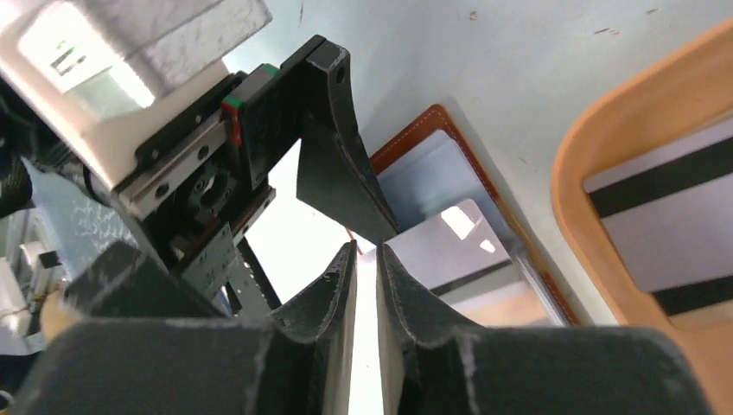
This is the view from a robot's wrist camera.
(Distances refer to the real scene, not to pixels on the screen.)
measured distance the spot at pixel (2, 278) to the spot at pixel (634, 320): 1.116 metres
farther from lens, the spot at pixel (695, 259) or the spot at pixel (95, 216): the spot at pixel (95, 216)
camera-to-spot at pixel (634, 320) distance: 0.137 metres
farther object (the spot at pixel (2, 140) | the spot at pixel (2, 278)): the spot at pixel (2, 278)
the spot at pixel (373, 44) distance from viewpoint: 0.214 metres
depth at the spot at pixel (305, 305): 0.084 metres
